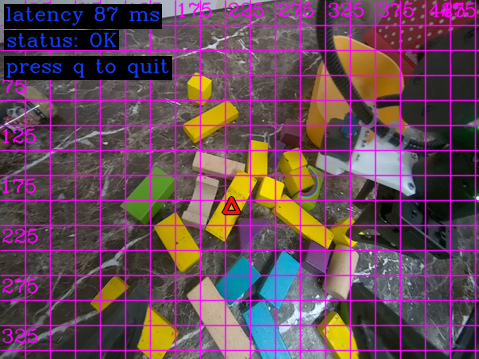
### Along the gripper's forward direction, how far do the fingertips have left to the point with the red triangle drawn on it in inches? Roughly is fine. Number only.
6

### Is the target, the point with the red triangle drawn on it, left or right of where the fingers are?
left

